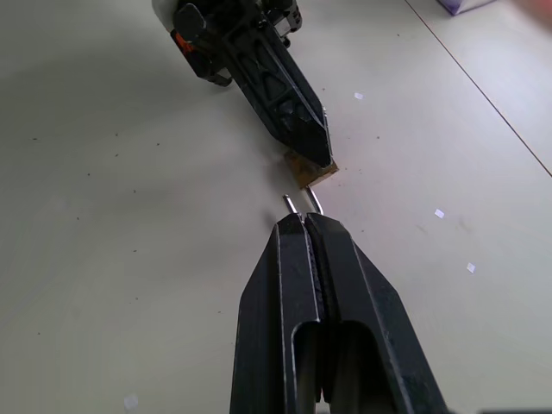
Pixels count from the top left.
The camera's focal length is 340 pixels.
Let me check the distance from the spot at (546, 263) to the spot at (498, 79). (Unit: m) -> Around 0.153 metres.
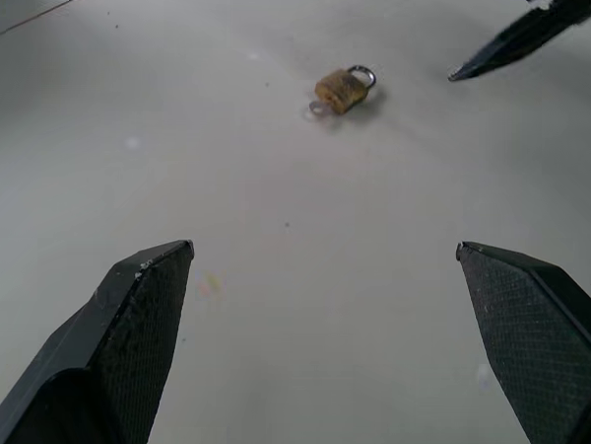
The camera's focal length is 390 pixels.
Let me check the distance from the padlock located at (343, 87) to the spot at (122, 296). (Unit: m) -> Around 0.199 metres.
